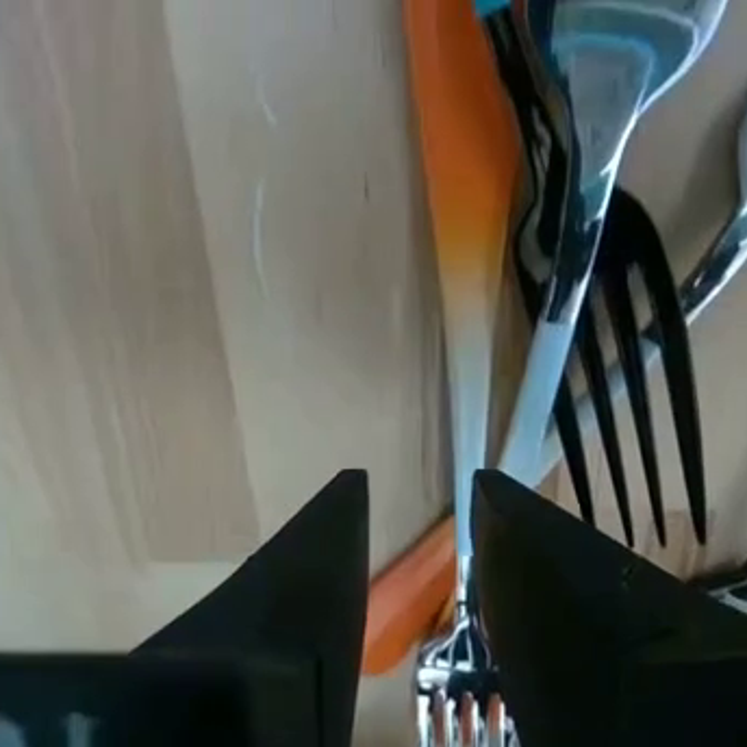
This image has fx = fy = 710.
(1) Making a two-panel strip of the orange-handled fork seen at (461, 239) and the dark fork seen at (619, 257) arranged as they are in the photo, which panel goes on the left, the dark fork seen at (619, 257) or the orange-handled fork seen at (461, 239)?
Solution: the orange-handled fork
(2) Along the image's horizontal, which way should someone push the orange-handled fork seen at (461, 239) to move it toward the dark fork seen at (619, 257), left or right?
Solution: right
